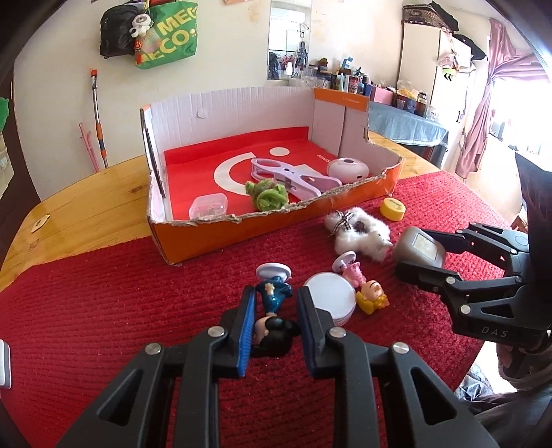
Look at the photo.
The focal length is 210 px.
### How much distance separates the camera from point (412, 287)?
15.4 cm

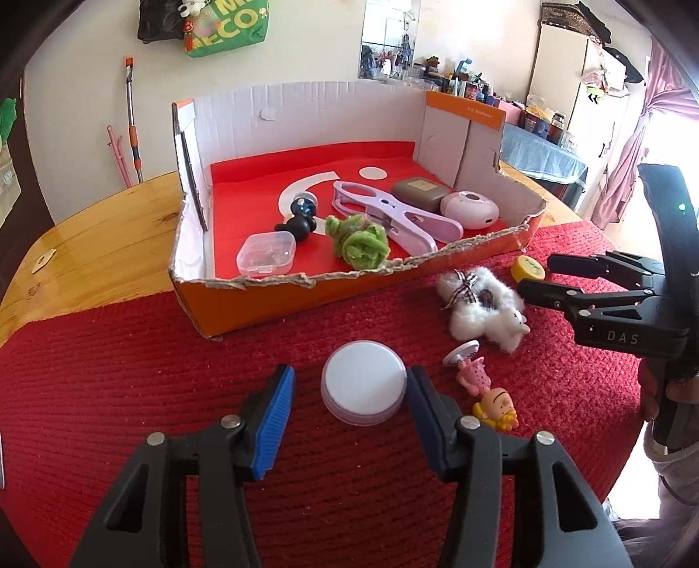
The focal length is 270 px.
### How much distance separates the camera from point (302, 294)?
12.6 cm

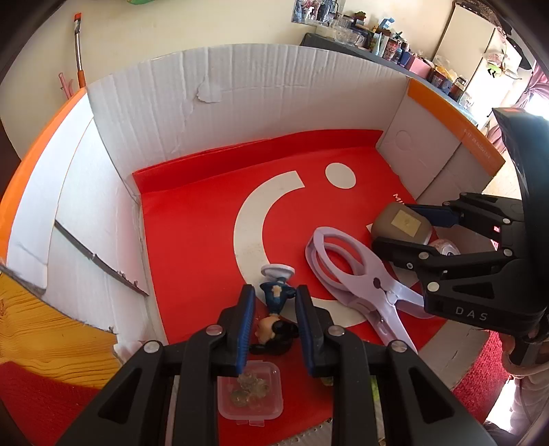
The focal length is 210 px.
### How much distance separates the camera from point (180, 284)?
12.9 cm

